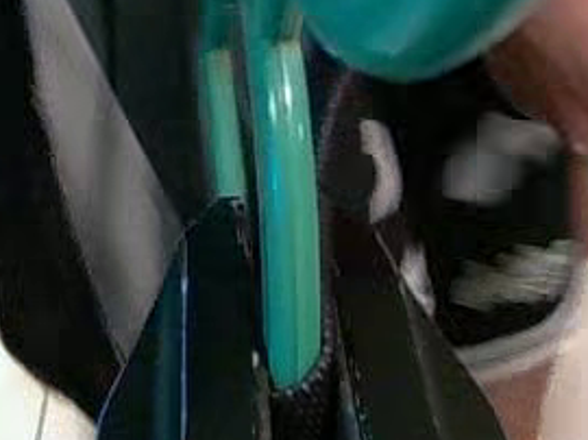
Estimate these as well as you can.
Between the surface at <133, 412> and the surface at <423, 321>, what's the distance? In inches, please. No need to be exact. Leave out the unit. 1
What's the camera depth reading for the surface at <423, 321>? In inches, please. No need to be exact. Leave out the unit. 3
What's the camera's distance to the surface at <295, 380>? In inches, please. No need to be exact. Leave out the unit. 3
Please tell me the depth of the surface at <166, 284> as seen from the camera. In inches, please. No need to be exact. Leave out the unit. 3
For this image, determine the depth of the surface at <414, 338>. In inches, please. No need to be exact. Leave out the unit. 3
